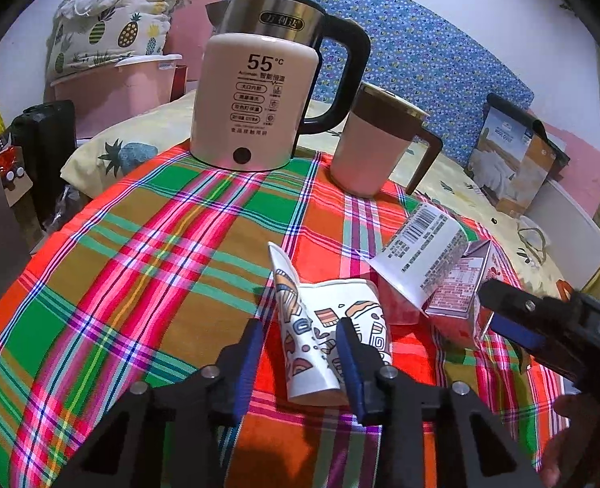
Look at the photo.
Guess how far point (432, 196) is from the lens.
0.655 m.
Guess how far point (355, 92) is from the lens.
0.276 m.
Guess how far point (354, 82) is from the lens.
0.270 m.
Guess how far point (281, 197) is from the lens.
0.245 m.
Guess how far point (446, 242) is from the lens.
0.135 m.
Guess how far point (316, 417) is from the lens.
0.105 m.
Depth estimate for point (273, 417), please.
0.100 m.
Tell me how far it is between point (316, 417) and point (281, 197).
0.197 m.
